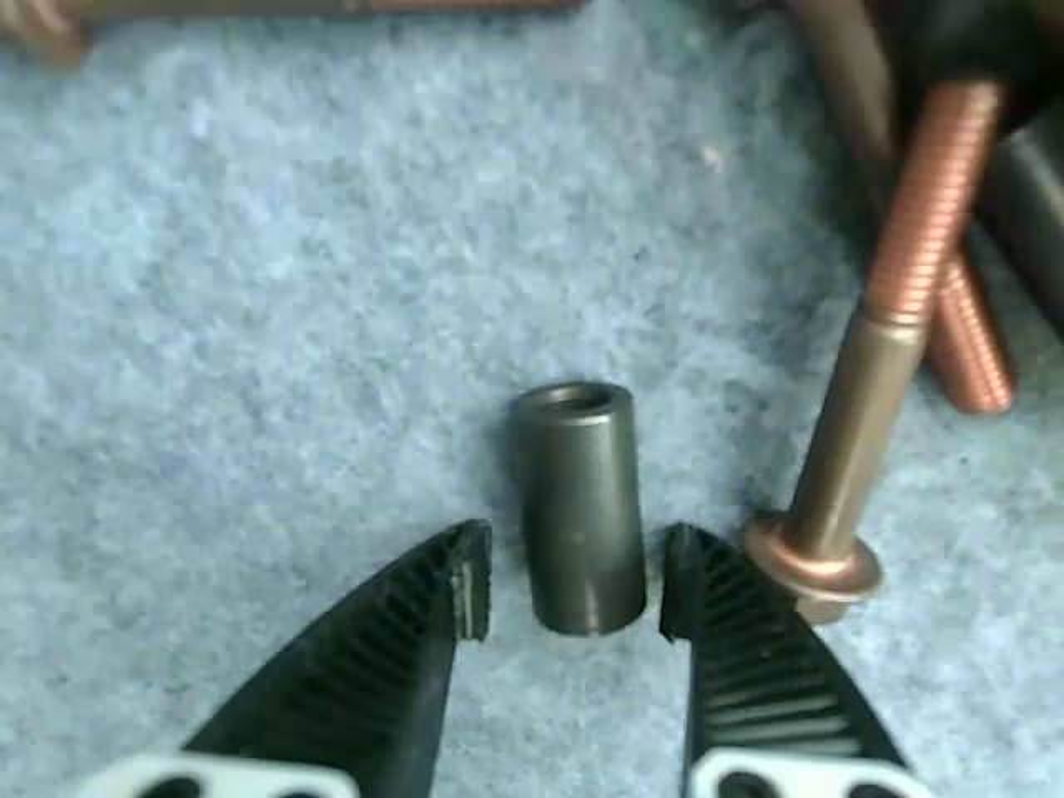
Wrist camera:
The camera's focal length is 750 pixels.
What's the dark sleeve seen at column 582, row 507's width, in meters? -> Close to 0.018 meters.
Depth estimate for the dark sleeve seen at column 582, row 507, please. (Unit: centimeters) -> The dark sleeve seen at column 582, row 507 sits about 10.5 centimeters away.
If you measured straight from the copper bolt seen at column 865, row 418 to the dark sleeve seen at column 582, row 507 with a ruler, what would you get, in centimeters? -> They're about 4.0 centimeters apart.
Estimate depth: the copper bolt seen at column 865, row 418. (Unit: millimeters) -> Roughly 101 millimeters from the viewpoint.
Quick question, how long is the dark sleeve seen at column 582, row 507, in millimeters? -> Around 38 millimeters long.
